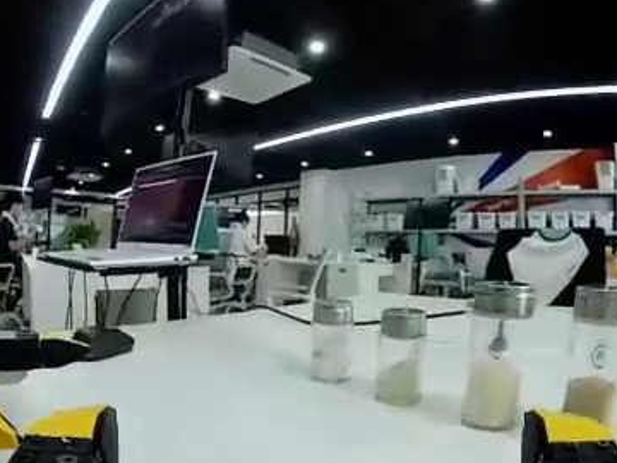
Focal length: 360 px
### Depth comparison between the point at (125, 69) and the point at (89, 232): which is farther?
point at (89, 232)

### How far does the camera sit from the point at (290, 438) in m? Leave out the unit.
0.25

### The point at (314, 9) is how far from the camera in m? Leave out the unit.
2.77

